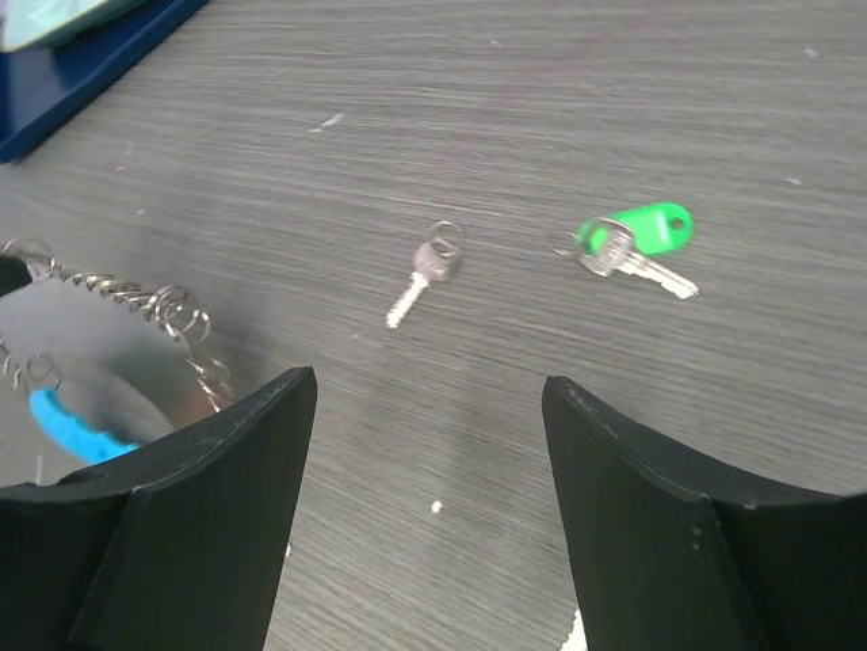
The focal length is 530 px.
If a wiper moved leftward across the whole photo, which would it pass later, the small silver key seen at (435, 261) or the green key seen at (660, 227)?
the small silver key
Sweeping across the image from its right edge, which of the green key seen at (660, 227) or the small silver key seen at (435, 261) would the gripper draw level with first?
the green key
